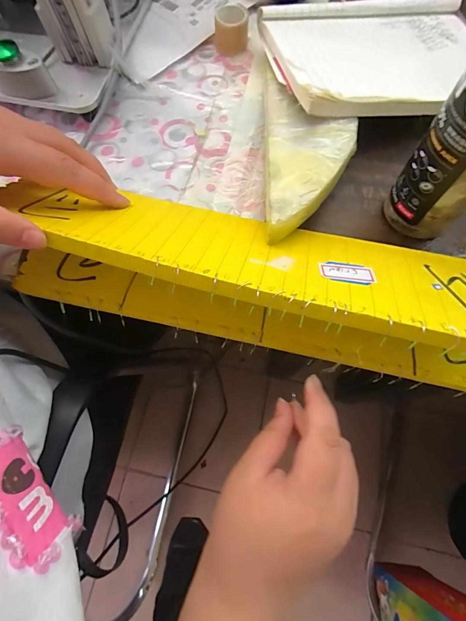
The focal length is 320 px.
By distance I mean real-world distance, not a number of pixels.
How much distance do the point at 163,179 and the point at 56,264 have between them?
114 millimetres

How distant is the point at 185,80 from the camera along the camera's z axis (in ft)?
1.024

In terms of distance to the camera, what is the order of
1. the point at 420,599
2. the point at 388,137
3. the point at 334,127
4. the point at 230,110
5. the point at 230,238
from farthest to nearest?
the point at 420,599 → the point at 230,110 → the point at 388,137 → the point at 334,127 → the point at 230,238

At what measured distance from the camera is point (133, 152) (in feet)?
0.927

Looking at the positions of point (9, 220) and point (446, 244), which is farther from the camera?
point (446, 244)

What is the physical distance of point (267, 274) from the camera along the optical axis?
190mm

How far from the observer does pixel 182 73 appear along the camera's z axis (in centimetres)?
31.5

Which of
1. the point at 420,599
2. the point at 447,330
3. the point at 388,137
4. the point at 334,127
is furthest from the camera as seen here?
the point at 420,599

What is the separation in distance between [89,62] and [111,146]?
81 millimetres

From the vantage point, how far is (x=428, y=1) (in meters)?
0.302

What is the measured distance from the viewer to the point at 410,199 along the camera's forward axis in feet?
0.717

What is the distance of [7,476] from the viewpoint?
5.98 inches

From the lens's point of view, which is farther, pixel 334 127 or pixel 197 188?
pixel 197 188

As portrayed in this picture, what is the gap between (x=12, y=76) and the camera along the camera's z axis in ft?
0.865

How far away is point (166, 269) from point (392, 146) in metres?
0.224

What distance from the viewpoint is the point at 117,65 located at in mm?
287

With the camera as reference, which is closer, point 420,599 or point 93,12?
point 93,12

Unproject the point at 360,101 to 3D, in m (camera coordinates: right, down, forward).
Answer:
(0.096, -0.157, 0.237)

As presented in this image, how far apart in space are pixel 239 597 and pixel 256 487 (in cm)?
5.5

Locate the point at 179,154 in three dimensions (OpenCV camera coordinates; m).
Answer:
(-0.048, -0.140, 0.283)

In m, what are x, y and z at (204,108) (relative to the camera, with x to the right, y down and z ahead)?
(-0.027, -0.192, 0.299)

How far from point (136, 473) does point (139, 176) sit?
2.481 ft

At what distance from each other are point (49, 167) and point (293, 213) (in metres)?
0.151
